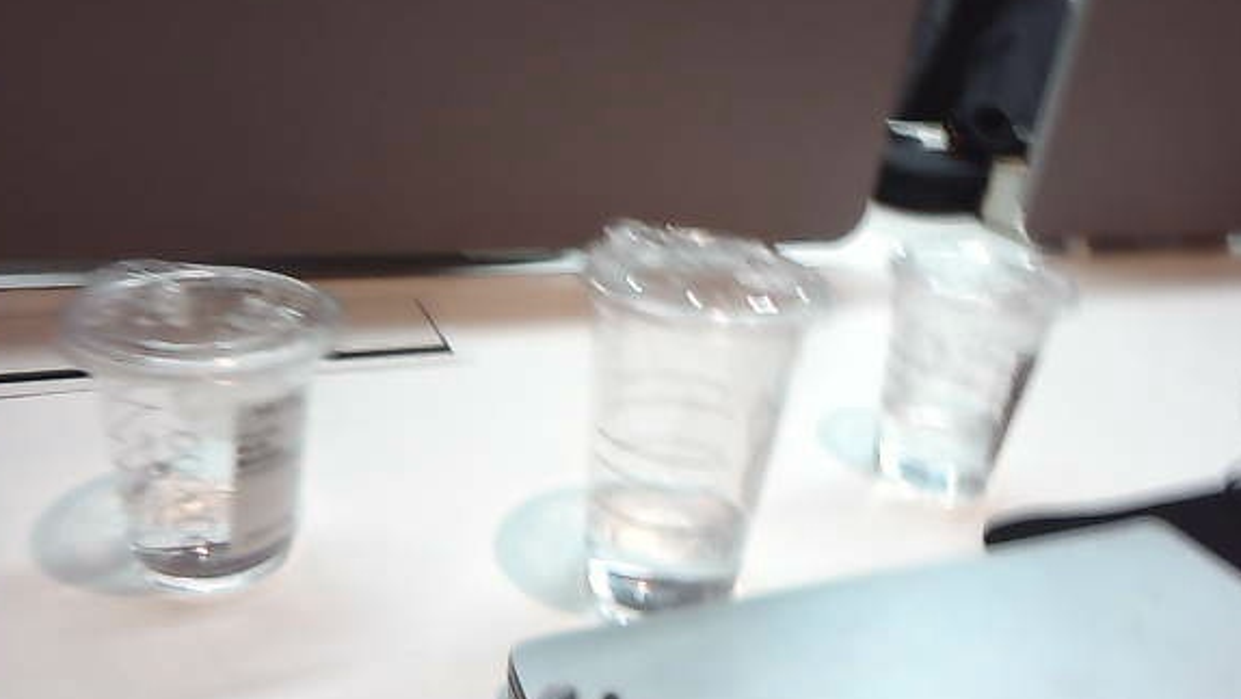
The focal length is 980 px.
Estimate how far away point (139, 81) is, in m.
0.577
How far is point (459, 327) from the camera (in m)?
0.666
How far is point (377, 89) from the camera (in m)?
0.641
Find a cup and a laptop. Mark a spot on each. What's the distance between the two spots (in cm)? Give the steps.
Cup: pixel (199, 353), depth: about 33.4 cm
Laptop: pixel (1079, 691), depth: about 36.4 cm
Difference across the image: about 33.5 cm
Depth difference = 36.4 - 33.4 = 3.0 cm
Total distance = sqrt(difference across the image^2 + depth difference^2) = sqrt(33.5^2 + 3.0^2) = 33.6 cm
